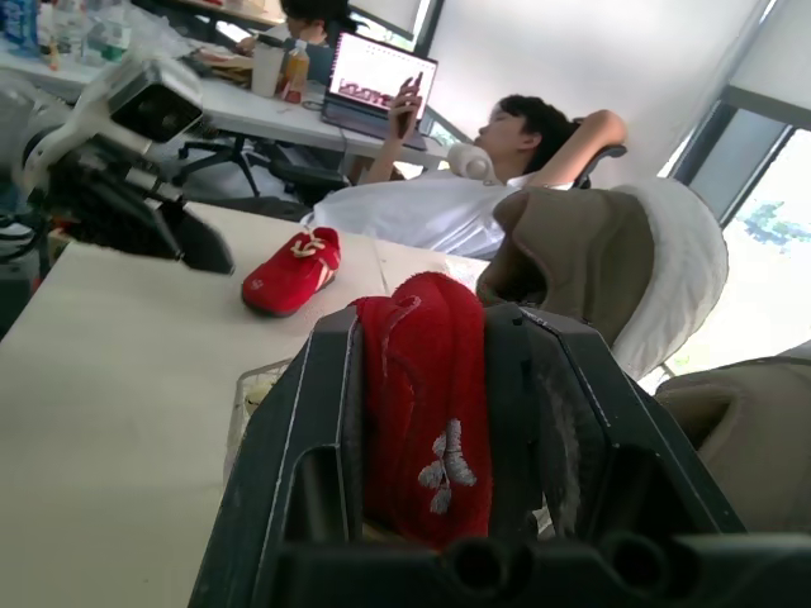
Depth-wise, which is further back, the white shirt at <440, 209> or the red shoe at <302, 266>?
The farther one is the white shirt.
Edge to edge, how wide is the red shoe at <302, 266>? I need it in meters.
Just about 0.068 meters.
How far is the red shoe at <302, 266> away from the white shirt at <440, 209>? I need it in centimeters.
That's roughly 53.6 centimeters.
